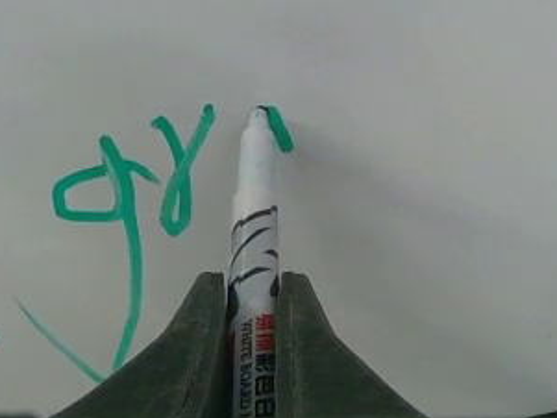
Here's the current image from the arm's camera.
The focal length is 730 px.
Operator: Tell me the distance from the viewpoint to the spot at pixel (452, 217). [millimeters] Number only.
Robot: 195
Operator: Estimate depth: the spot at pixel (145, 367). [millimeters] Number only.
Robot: 97
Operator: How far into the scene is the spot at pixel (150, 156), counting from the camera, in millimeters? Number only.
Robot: 188
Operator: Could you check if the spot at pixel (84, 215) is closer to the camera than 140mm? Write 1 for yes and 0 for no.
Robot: 0
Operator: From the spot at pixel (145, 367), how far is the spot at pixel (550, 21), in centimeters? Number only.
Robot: 12.4
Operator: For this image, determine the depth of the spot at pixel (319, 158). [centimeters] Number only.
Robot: 18.7
